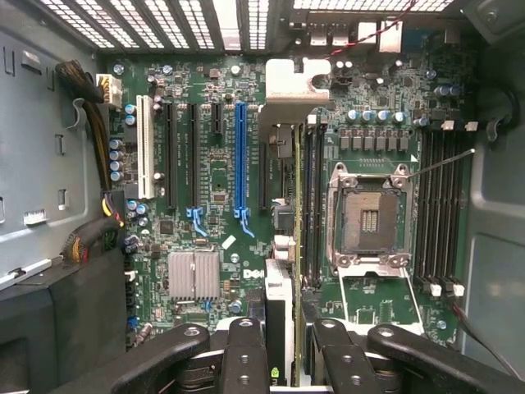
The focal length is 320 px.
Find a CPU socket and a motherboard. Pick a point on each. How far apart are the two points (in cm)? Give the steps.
CPU socket: pixel (367, 225), depth ≈ 29.1 cm
Motherboard: pixel (210, 189), depth ≈ 28.7 cm
Gap in the image plane ≈ 14.4 cm
Depth gap = 29.1 - 28.7 = 0.4 cm
Distance = √(gap in the image plane² + depth gap²) = √(14.4² + 0.4²) = 14.4 cm
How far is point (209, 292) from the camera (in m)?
0.287
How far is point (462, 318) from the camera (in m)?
0.264
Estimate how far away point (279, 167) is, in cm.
28.4
